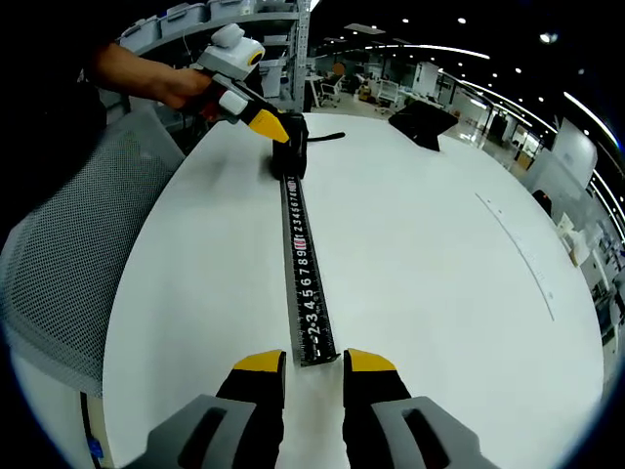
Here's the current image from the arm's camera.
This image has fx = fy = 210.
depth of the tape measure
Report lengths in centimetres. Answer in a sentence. The distance between the camera and the tape measure comes out to 11.9 cm.
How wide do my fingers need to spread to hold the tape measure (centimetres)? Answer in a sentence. The span of the tape measure from edge to edge is 2.4 cm.
